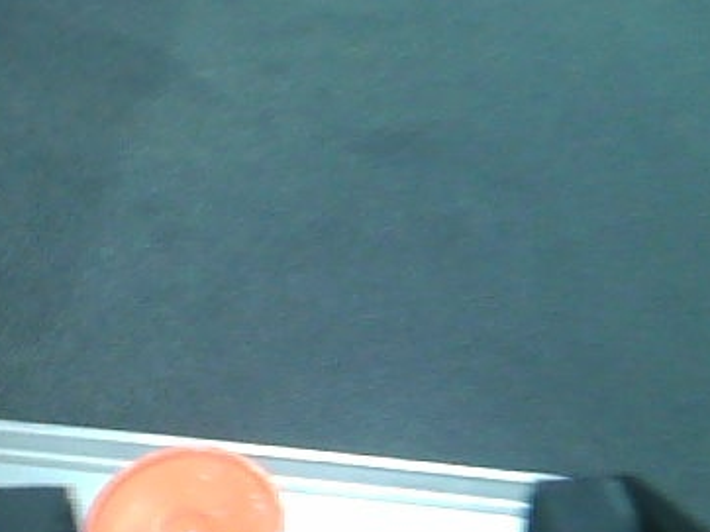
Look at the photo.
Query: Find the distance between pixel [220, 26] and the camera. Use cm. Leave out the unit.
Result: 57.2
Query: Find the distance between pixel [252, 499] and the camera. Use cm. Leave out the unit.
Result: 21.6
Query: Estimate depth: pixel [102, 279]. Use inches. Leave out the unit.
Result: 15.5
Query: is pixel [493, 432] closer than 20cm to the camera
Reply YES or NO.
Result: NO
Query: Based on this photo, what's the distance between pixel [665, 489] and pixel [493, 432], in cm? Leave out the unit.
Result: 5.7
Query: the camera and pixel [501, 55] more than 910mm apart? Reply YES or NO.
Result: NO
